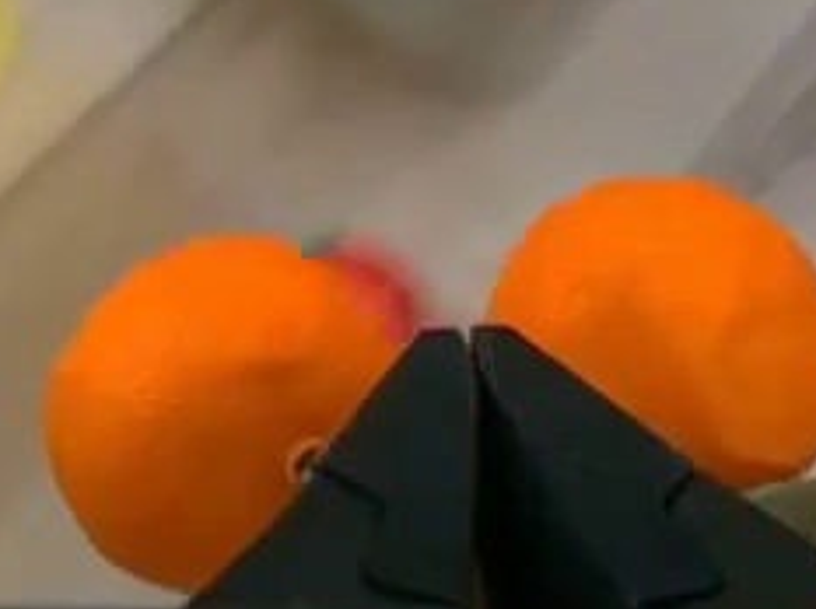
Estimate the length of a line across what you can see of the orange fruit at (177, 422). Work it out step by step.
Actual size ≈ 3.7 cm
Edges: (92, 538), (301, 257)
Size in pixels = √((301 − 92)² + (538 − 257)²) = 350 px
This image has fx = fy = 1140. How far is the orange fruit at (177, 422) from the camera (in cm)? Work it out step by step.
Depth = focal length × actual size ÷ size in pixels = 1140 × 3.7 ÷ 350 = 12.1 cm
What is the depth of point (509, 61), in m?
0.223
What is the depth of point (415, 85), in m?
0.242
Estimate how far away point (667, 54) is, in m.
0.247
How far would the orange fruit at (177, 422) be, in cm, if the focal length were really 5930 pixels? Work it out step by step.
Depth = focal length × actual size ÷ size in pixels = 5930 × 3.7 ÷ 350 = 62.7 cm
